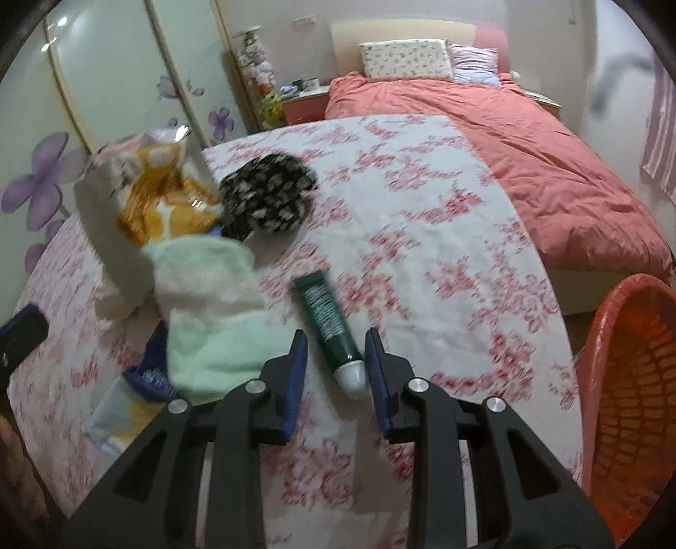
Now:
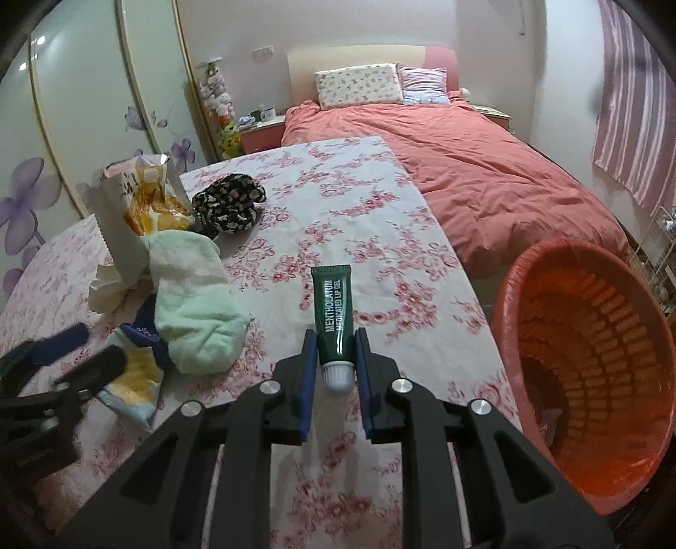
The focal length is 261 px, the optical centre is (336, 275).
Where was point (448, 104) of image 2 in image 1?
[499, 86]
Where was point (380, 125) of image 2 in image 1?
[430, 102]
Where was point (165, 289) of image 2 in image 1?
[179, 325]
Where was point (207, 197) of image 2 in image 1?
[239, 185]
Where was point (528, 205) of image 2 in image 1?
[585, 208]
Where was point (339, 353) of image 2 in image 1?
moved
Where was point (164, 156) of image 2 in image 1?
[182, 131]
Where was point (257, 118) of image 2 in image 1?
[299, 88]
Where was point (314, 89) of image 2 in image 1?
[360, 60]
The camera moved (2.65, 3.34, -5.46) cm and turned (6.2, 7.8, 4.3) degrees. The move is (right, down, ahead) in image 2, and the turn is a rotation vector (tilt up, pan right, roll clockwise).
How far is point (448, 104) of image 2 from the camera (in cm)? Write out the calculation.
In image 1: (499, 86)
Lens distortion: too large to triangulate
Depth ≈ 163.5 cm
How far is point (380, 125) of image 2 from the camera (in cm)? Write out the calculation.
In image 1: (430, 102)
Lens distortion: too large to triangulate
Depth ≈ 129.0 cm
